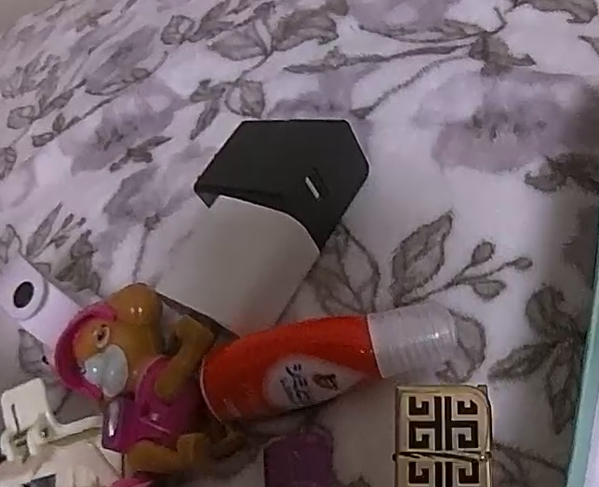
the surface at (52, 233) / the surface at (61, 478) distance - 15.8 cm
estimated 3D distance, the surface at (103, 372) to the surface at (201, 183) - 7.8 cm
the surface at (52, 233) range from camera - 29.1 cm
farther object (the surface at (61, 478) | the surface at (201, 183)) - The surface at (201, 183)
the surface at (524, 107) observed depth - 21.1 cm
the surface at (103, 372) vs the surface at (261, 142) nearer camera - The surface at (103, 372)
